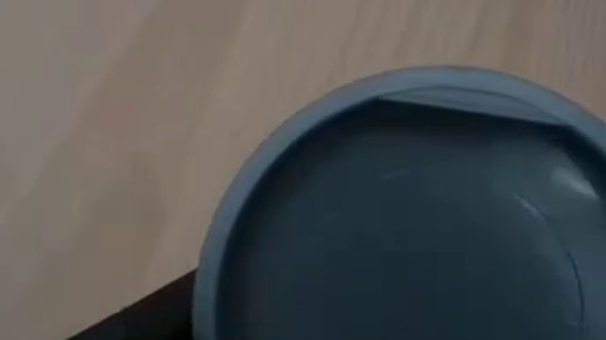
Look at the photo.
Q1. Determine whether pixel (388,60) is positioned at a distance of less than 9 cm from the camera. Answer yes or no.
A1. no

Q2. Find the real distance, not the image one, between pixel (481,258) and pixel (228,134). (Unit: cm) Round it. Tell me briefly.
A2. 10 cm

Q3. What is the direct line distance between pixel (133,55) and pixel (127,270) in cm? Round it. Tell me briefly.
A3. Best guess: 6 cm.

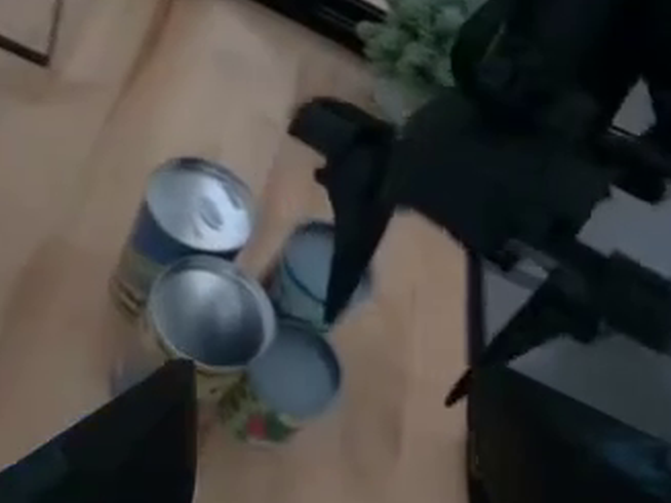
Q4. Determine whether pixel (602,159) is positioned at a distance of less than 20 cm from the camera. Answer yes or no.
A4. no

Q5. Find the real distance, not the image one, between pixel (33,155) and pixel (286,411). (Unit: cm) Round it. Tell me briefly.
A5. 26 cm

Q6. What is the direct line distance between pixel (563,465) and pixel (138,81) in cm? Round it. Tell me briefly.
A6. Best guess: 54 cm.

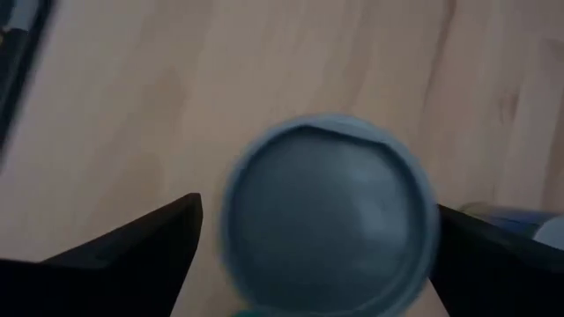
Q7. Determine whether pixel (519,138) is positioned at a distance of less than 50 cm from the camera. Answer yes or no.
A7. yes

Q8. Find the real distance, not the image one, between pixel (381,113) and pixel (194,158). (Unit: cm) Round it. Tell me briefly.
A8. 19 cm

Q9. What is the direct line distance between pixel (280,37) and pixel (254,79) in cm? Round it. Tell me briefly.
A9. Best guess: 5 cm.

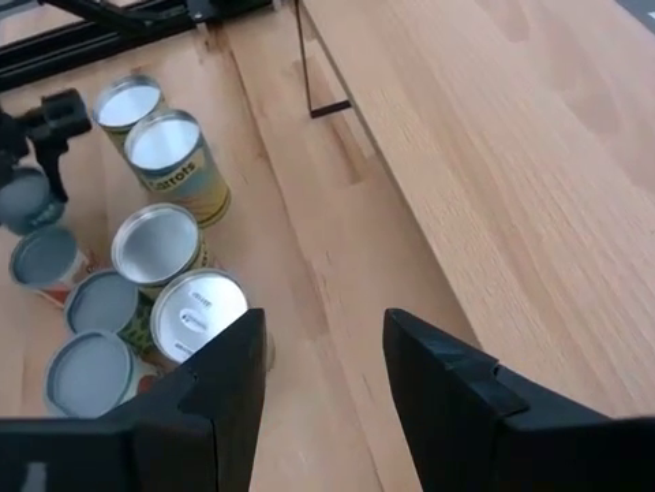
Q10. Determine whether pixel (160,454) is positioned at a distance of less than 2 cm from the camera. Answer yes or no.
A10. no

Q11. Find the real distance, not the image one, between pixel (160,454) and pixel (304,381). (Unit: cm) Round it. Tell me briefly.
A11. 33 cm

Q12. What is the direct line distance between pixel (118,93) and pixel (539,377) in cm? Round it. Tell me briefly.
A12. Best guess: 41 cm.

